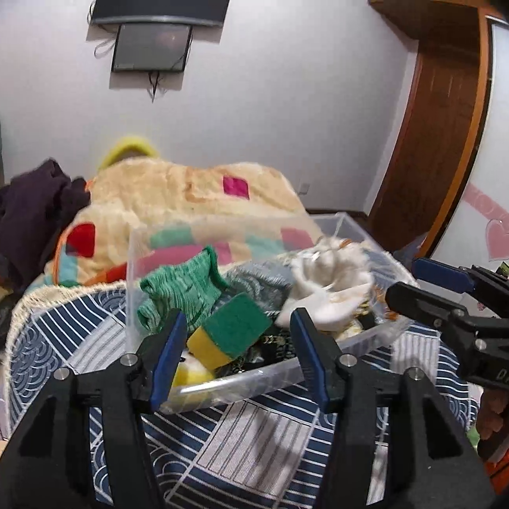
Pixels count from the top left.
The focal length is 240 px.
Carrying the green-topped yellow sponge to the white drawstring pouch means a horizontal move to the right in the frame.
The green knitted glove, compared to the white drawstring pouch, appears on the left side in the image.
